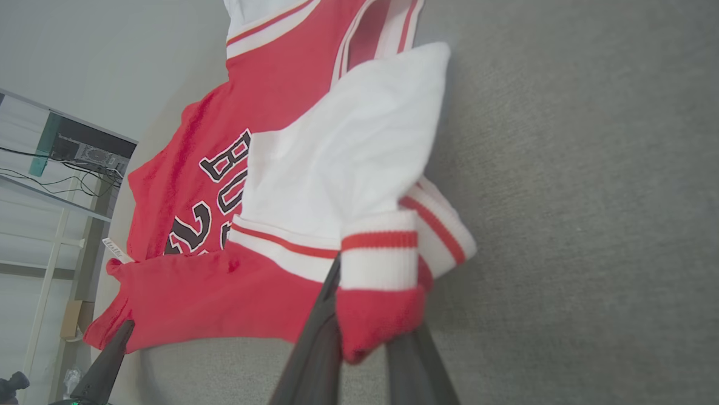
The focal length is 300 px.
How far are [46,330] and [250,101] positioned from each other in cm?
208.0

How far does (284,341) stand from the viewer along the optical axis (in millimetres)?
171

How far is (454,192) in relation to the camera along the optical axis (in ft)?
0.42

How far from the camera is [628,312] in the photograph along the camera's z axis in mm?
82

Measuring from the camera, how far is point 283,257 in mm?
166

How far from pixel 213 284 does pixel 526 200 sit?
208mm

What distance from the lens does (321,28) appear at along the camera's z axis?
0.20 meters

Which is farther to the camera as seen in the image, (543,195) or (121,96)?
(121,96)

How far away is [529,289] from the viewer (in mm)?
100

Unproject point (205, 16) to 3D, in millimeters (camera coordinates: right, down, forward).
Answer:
(-325, -394, 656)

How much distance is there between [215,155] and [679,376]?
305mm

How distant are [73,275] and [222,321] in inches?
79.15

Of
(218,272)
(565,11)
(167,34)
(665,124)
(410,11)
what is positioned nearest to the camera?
(665,124)

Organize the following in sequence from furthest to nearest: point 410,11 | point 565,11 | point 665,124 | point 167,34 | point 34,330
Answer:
point 34,330, point 167,34, point 410,11, point 565,11, point 665,124

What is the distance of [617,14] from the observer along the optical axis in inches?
4.25

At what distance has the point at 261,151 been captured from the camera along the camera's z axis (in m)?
0.22

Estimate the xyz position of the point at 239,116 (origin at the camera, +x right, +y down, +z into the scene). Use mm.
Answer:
(-100, -72, 256)

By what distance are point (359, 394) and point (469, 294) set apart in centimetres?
7.2

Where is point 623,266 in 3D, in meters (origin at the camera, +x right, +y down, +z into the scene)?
(0.079, 0.019, 0.086)

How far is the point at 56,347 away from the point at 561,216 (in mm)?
2269

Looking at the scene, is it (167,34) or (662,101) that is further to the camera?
(167,34)

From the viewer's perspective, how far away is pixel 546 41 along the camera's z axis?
12.2 cm

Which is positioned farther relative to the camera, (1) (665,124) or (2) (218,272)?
(2) (218,272)
